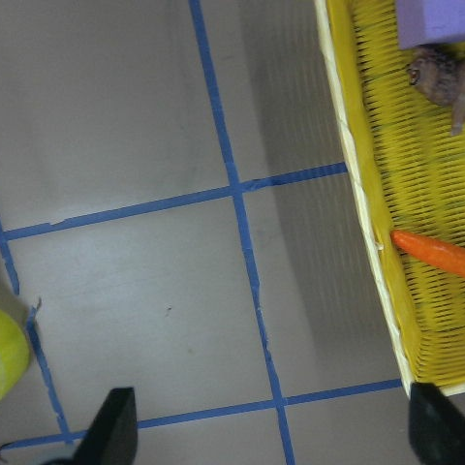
The left/right displacement of the purple block relative to the tool tip is 12.8 centimetres to the right.
Looking down the gripper's axis, the fingertips are behind the purple block by 19.8 centimetres.
The up/down offset of the purple block from the tool axis, in the gripper frame, is 19.7 centimetres up.
